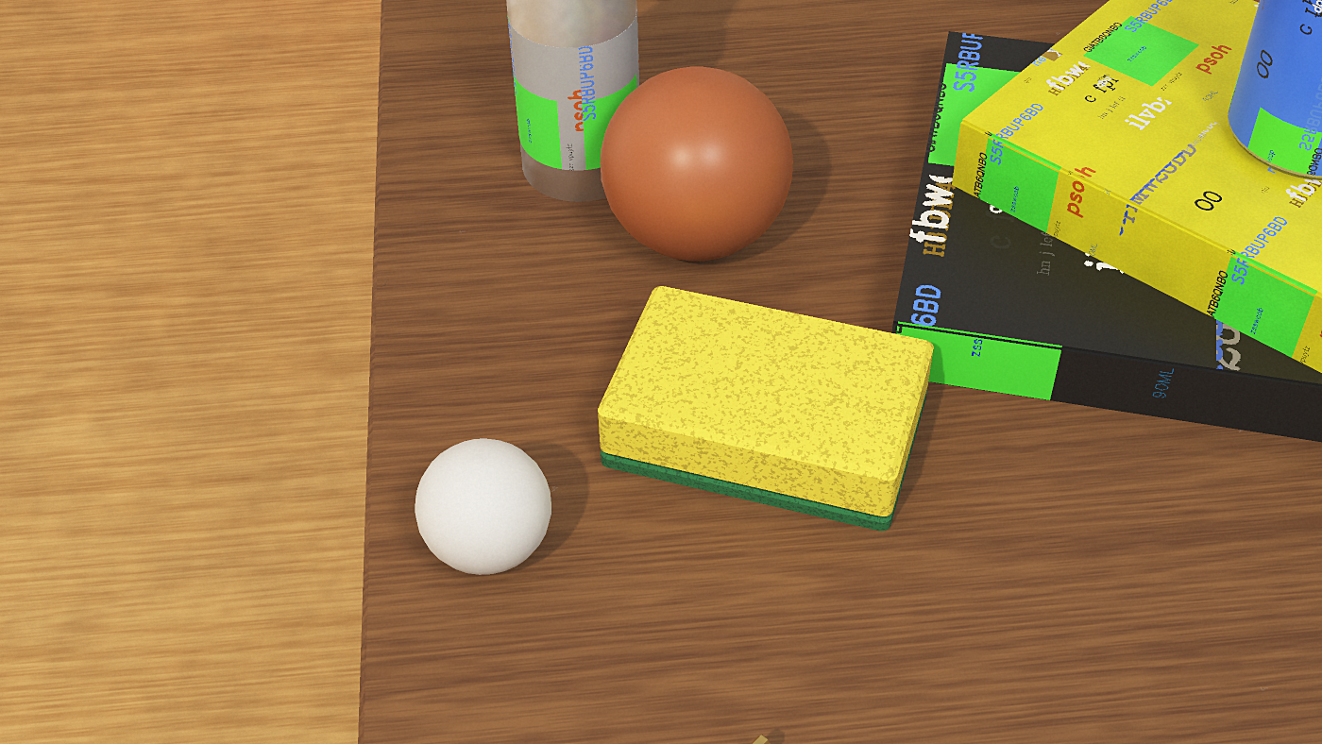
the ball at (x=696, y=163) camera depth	53.7 cm
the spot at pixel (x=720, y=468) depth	50.1 cm
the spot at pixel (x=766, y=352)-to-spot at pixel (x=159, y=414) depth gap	113.1 cm
